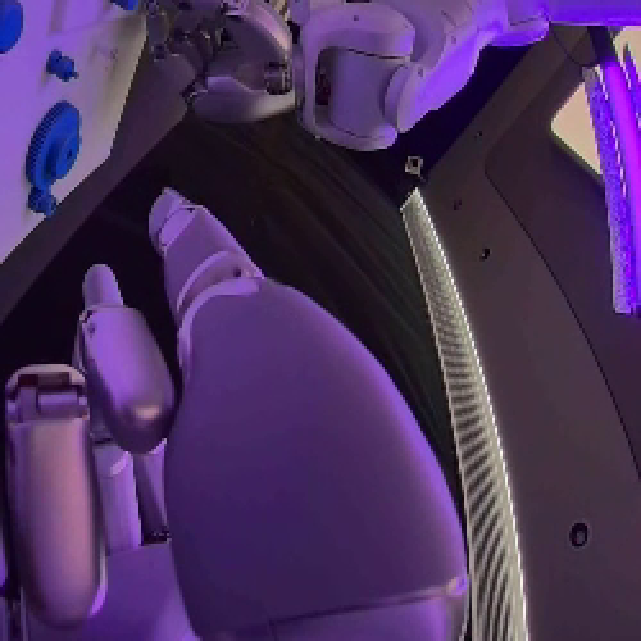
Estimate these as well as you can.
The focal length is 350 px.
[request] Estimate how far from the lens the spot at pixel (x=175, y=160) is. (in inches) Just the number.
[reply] 41.2
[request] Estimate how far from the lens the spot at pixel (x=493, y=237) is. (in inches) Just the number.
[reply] 84.1
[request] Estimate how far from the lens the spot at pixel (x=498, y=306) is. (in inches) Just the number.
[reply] 73.7
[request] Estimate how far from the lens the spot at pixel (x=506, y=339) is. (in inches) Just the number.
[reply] 68.3
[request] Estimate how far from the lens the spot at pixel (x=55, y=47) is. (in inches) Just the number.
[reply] 5.9
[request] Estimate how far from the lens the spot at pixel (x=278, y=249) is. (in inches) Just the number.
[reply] 48.1
